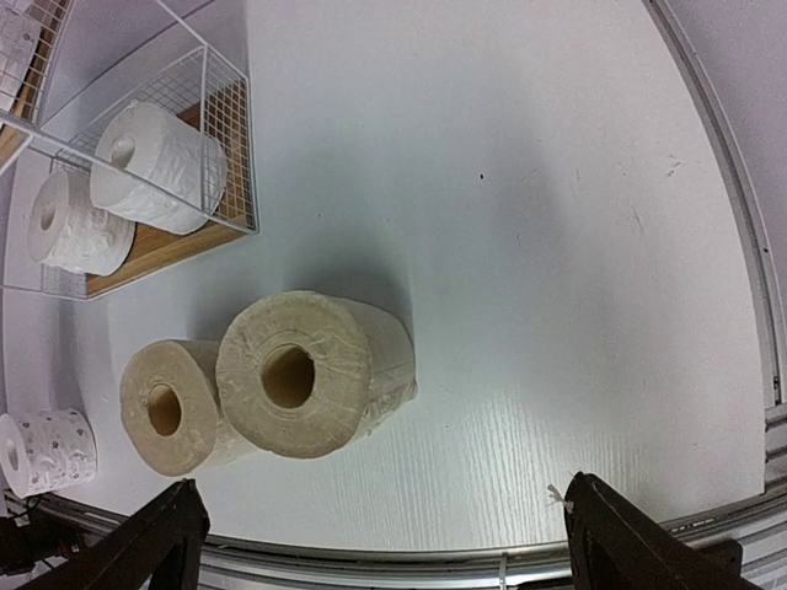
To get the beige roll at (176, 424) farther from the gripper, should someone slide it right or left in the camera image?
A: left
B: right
A
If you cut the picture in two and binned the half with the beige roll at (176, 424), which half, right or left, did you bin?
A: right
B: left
B
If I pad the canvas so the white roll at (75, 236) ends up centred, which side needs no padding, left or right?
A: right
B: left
A
